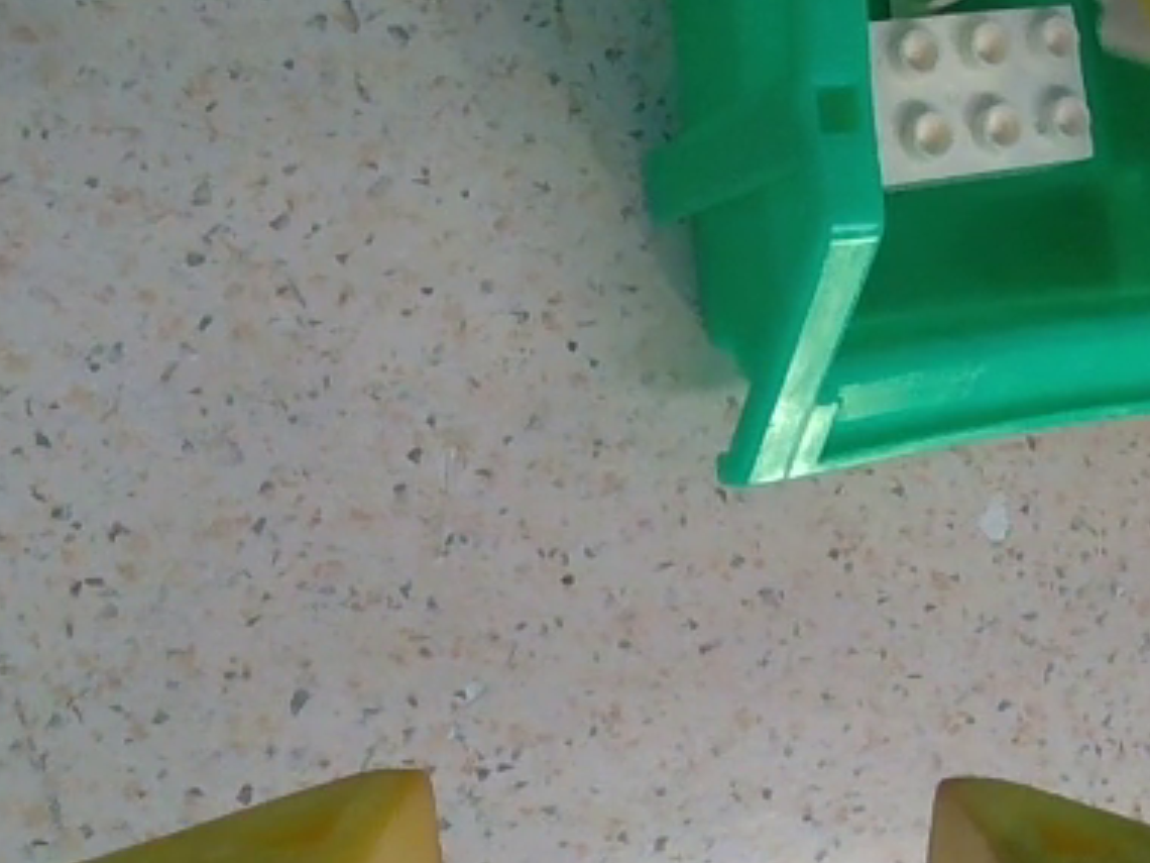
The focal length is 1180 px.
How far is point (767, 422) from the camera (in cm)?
19.6
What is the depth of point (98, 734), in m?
0.204
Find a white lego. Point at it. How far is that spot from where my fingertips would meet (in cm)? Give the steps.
Where the fingertips would meet: pixel (681, 840), depth ≈ 9.3 cm
White lego: pixel (979, 92), depth ≈ 23.2 cm
Ahead = object depth - fingertip depth = 23.2 - 9.3 = 13.9 cm
Right of the fingertips ≈ 6.1 cm
Down from the fingertips ≈ -9.6 cm
Straight-line distance = sqrt(ahead^2 + right^2 + down^2) = sqrt(13.9^2 + 6.1^2 + (-9.6)^2) = 18.0 cm
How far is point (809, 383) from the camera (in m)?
0.191
